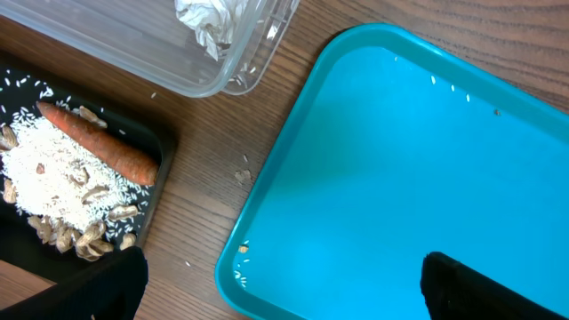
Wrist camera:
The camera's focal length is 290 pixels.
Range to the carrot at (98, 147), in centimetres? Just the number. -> 25.4
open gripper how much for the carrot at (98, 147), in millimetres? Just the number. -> 24
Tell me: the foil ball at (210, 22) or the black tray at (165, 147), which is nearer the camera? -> foil ball
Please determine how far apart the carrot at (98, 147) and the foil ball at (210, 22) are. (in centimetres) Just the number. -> 15.2
